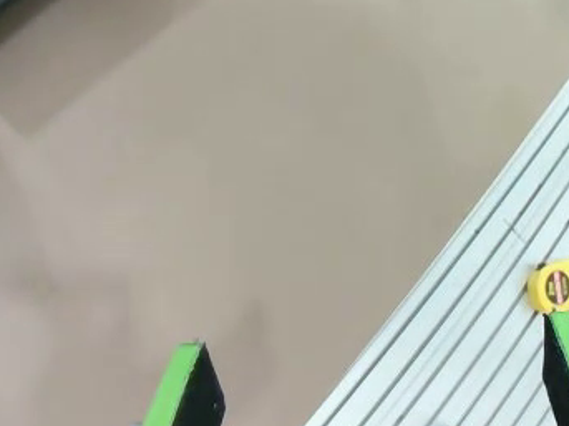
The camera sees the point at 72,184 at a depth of 392mm.
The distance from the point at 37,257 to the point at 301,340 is 191mm.
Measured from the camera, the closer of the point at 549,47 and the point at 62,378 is the point at 62,378.
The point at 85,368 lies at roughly 380mm from the camera.
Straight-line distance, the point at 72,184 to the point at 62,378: 129mm.
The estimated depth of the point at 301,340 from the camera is 423mm.
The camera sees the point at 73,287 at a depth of 385mm.
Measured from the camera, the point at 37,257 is 380mm away.
